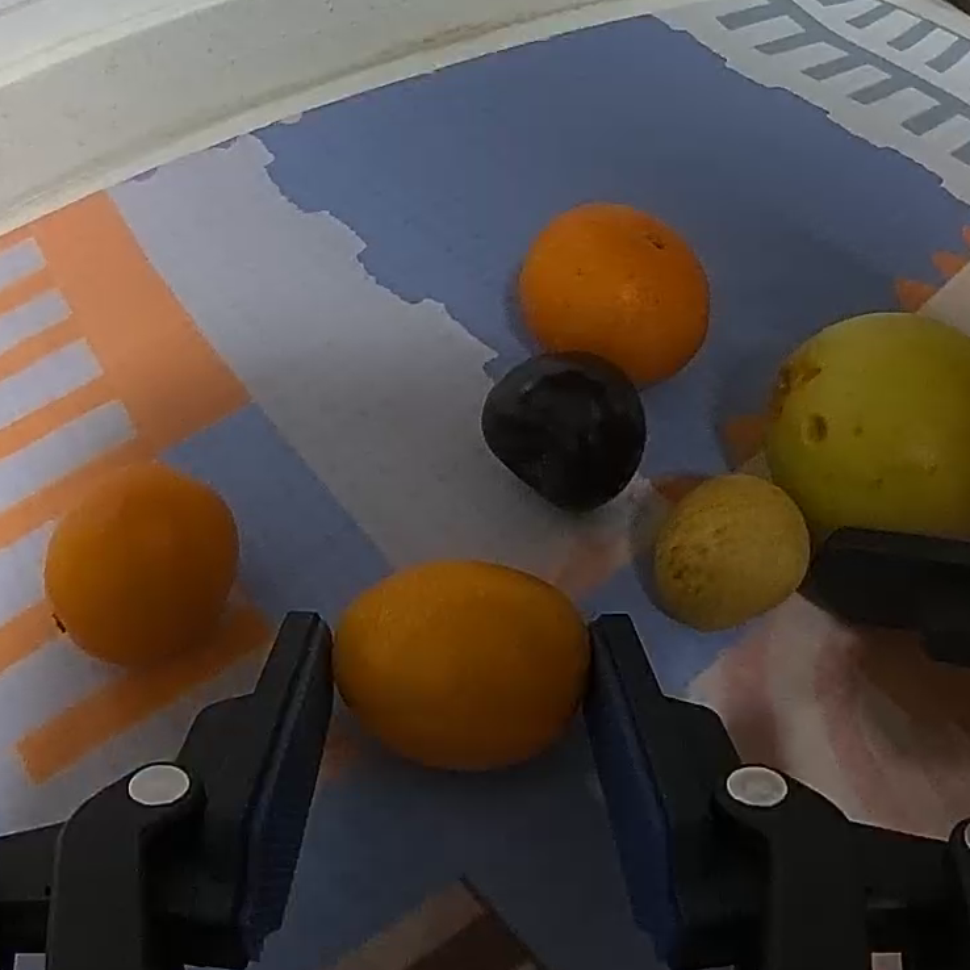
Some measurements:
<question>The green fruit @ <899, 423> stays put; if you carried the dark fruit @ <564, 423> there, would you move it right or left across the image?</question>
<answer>right</answer>
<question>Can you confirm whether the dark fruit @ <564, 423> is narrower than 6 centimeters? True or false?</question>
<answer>true</answer>
